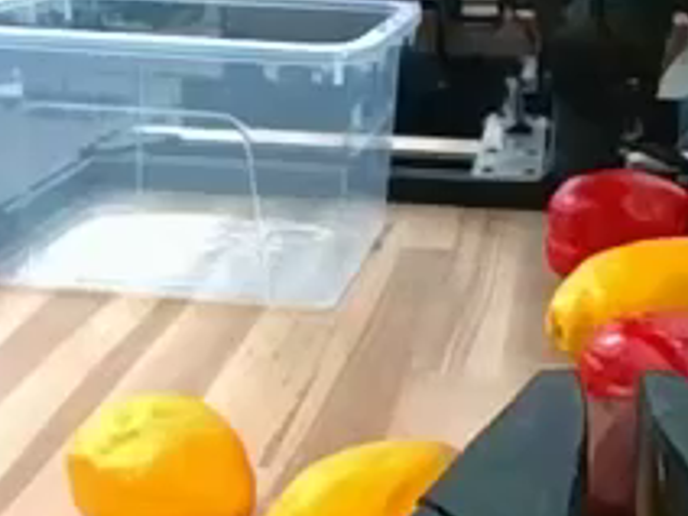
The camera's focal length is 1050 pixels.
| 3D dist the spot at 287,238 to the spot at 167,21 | 221 millimetres |
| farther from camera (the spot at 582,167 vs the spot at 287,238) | the spot at 582,167 |
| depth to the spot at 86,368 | 530 millimetres |
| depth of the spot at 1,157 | 594 millimetres |
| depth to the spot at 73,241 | 609 millimetres |
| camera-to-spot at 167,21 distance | 720 millimetres |
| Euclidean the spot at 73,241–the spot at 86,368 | 103 millimetres |
